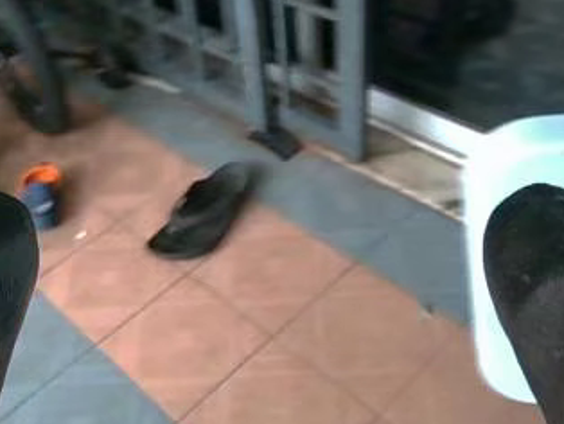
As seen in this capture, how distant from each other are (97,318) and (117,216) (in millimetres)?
213

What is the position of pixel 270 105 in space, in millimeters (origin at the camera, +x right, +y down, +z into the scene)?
(-23, -192, 1320)

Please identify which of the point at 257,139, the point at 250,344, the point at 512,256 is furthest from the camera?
the point at 257,139

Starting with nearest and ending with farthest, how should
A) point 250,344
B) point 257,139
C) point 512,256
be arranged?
point 512,256 < point 250,344 < point 257,139

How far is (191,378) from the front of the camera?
1.043 metres

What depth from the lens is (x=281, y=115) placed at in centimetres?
134.0

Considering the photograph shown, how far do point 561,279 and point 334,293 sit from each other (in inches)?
41.07

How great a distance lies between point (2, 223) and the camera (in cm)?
8.8

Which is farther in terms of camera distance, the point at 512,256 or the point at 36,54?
the point at 36,54

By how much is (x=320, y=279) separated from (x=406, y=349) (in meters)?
0.172

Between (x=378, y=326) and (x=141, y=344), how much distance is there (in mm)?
350

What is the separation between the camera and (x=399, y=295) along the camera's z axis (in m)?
1.114

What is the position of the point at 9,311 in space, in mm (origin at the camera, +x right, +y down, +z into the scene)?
(-34, 13, 90)

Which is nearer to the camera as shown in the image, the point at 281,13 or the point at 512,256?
the point at 512,256

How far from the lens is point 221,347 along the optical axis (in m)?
1.071

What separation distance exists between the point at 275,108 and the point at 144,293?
0.419 meters

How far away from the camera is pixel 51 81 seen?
4.248 feet

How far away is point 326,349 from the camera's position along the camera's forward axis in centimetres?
105.6

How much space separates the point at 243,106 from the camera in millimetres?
1353

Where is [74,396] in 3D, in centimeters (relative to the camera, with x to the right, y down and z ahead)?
(-29.8, 26.5, 103.7)

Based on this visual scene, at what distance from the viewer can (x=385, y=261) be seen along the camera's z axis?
1.160 m

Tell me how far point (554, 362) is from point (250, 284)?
106.3 cm

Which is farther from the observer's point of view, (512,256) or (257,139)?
(257,139)
